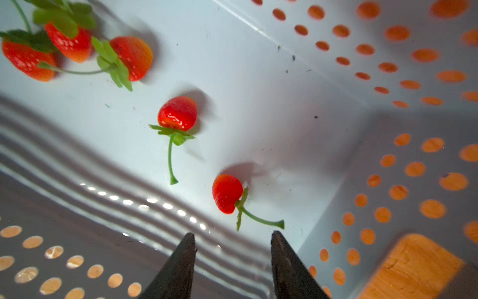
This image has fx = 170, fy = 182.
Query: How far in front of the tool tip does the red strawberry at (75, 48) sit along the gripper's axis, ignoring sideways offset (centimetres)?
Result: 5.4cm.
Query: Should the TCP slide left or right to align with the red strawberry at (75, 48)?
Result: Left.
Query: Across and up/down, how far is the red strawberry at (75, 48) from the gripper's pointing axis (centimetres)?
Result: 9.9cm to the left / 9.2cm up.
